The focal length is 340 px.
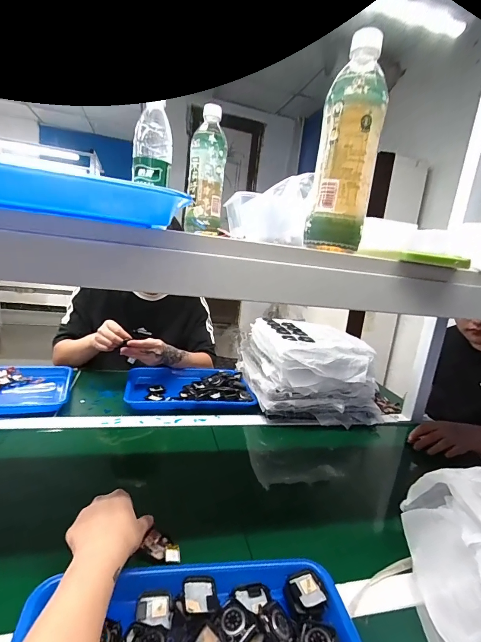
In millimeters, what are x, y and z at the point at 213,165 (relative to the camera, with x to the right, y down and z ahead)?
(-46, -263, 582)

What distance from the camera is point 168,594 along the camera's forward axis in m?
0.37

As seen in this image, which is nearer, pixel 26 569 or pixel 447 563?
pixel 447 563

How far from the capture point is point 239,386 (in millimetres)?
909

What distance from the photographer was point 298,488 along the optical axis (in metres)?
1.64

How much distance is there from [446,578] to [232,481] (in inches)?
23.47

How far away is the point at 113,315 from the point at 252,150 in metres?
2.06

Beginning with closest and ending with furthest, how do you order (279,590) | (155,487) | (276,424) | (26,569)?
(279,590), (26,569), (276,424), (155,487)

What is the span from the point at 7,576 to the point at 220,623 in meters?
0.32

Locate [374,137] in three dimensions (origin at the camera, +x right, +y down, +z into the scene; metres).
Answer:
(0.142, -0.193, 0.363)

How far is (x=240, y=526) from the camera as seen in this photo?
88.4 centimetres

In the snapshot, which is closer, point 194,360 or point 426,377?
point 426,377

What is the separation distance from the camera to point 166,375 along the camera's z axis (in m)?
1.02

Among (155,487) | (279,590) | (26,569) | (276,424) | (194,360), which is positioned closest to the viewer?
(279,590)

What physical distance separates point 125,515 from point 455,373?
956 millimetres

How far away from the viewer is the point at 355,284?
374 mm

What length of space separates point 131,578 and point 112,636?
5.1 centimetres

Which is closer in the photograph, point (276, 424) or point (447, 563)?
point (447, 563)

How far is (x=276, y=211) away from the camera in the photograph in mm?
573

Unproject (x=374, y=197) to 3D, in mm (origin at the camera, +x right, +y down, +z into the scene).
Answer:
(618, -570, 1587)

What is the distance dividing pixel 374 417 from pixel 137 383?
63.8 centimetres

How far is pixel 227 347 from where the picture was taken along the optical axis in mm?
2896

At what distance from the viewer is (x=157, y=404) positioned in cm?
81.2
